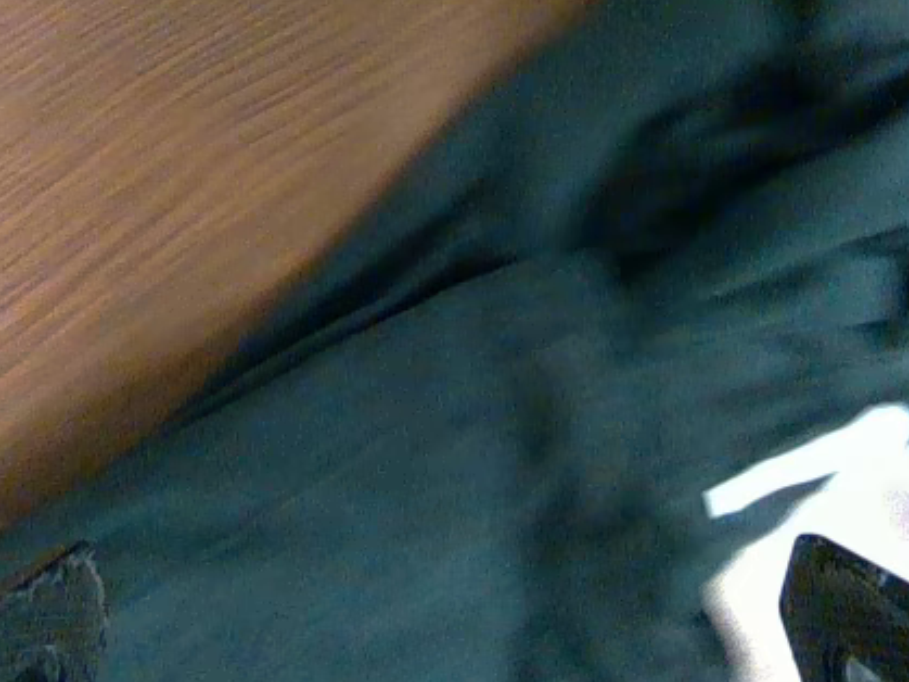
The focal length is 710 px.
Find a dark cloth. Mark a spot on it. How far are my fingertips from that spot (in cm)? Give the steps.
Where the fingertips would meet: at (441, 576), depth ≈ 9.5 cm
Dark cloth: at (734, 235), depth ≈ 23.6 cm
Ahead = object depth - fingertip depth = 23.6 - 9.5 = 14.1 cm
Right of the fingertips ≈ 9.7 cm
Down from the fingertips ≈ -6.4 cm
Straight-line distance = √(ahead² + right² + down²) = √(14.1² + 9.7² + (-6.4)²) = 18.3 cm
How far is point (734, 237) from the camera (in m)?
0.24
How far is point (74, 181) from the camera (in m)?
0.23
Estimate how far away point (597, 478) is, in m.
0.26
